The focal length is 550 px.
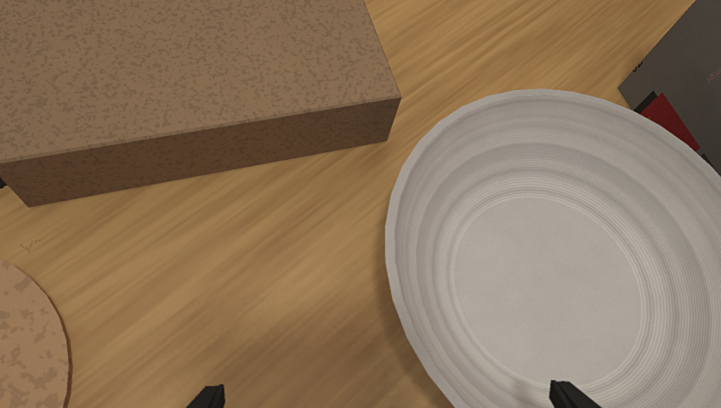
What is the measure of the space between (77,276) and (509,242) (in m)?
0.15

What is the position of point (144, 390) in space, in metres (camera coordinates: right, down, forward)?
(-0.068, 0.059, 0.173)

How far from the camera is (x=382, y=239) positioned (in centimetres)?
20.7

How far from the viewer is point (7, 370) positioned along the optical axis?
16.6cm

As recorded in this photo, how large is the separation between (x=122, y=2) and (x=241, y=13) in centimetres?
4.2

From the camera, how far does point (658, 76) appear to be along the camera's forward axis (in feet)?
0.76

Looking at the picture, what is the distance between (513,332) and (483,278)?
22 mm

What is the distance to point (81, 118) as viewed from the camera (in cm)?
17.6

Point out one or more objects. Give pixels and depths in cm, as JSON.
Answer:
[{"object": "bowl", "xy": [559, 256], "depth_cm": 21.0}, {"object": "box", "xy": [181, 89], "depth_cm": 18.6}]

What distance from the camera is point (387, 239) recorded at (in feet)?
0.56

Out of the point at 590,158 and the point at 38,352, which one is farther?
the point at 590,158

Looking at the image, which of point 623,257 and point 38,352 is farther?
point 623,257

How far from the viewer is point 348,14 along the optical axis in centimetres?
21.1

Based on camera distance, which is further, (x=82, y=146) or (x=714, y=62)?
(x=714, y=62)

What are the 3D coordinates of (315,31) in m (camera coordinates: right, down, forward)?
(-0.017, -0.065, 0.205)

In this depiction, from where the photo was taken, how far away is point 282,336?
0.19 m

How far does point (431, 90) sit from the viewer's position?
9.49 inches

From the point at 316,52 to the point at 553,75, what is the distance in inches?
4.67
